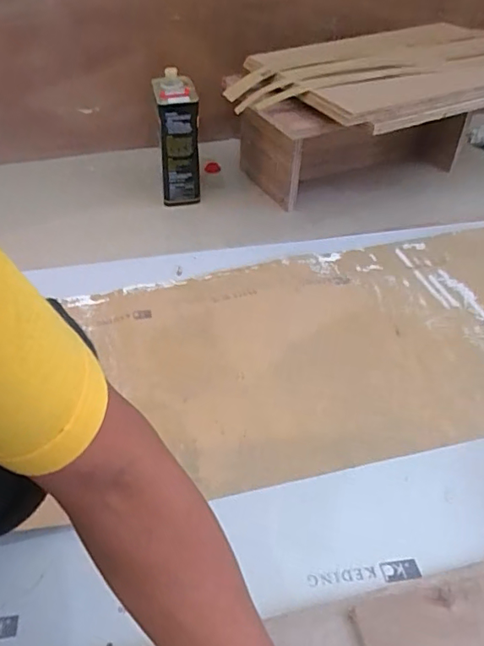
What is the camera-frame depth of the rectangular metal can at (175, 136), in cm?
116.1
